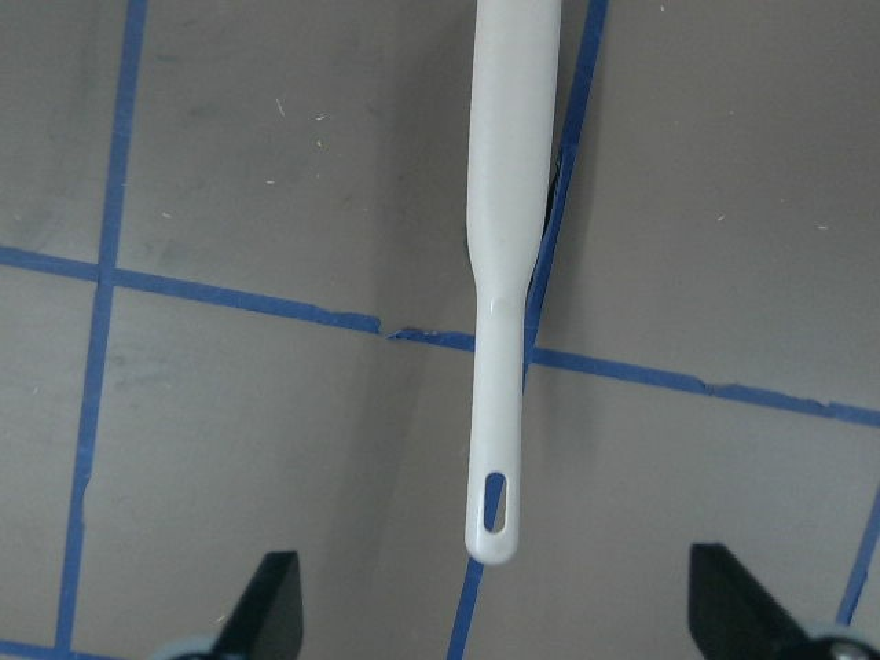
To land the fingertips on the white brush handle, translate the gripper 2.1 cm right, 18.0 cm up and 14.9 cm forward.
